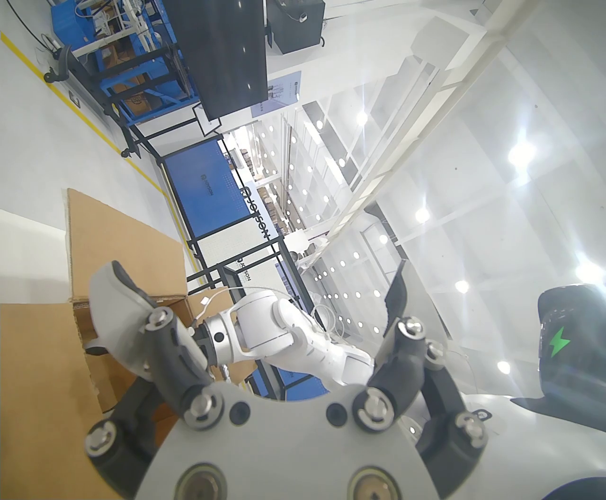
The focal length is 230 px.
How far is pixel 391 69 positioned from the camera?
3.85 meters

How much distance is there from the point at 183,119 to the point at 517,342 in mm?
6757

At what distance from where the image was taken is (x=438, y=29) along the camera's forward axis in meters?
3.13

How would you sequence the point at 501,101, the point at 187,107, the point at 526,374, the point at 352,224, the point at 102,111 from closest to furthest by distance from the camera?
the point at 102,111 < the point at 187,107 < the point at 501,101 < the point at 526,374 < the point at 352,224

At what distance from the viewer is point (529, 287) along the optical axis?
367.9 centimetres

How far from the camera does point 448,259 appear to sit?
4.77 metres

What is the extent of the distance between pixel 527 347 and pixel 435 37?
5540mm

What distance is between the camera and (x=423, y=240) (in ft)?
16.79

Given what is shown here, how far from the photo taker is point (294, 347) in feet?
1.21

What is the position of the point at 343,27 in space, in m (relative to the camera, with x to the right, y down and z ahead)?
(0.773, -3.246, 3.048)

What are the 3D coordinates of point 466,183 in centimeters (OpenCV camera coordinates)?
(329.2, -132.2, 406.5)

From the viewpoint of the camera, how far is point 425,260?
522.7 centimetres

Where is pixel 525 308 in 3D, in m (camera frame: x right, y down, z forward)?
(4.233, 0.966, 3.784)

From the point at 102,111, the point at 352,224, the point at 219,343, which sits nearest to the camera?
the point at 219,343

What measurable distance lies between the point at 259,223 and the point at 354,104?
11.496 ft

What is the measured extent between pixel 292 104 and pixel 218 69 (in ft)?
6.07

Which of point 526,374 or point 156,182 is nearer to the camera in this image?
point 156,182

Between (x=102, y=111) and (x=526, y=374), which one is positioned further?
(x=526, y=374)

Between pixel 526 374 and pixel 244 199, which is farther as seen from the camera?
pixel 526 374

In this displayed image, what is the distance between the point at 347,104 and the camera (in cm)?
469.6

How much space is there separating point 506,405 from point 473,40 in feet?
16.16

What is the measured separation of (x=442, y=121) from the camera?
417.5 centimetres

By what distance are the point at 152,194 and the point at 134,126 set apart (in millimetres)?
924
